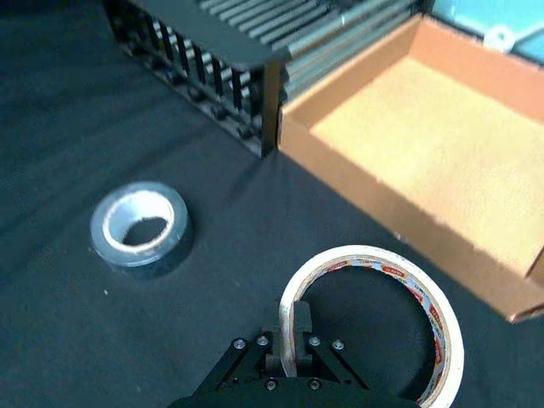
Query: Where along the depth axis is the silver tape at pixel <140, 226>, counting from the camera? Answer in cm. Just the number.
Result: 23.0
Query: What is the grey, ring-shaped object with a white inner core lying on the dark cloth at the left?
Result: A roll of tape
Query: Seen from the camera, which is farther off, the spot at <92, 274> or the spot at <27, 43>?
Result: spot at <27, 43>
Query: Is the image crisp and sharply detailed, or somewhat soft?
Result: Somewhat soft
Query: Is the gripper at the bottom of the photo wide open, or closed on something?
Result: Closed on something
